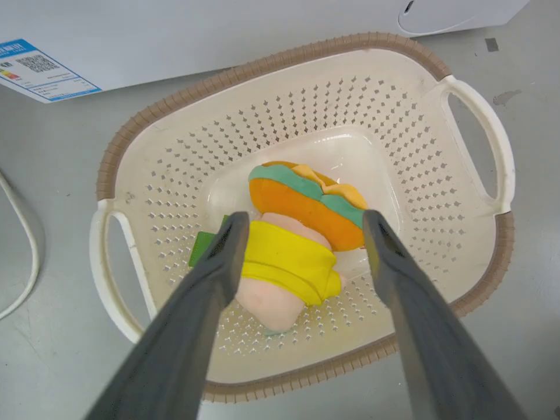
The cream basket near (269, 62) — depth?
Approx. 23.0 cm.
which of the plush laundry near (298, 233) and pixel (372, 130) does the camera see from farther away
Pixel (372, 130).
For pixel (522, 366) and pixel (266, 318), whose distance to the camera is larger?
Pixel (522, 366).
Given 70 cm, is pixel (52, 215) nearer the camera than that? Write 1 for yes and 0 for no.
1
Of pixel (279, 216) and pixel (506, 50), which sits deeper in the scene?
Pixel (506, 50).
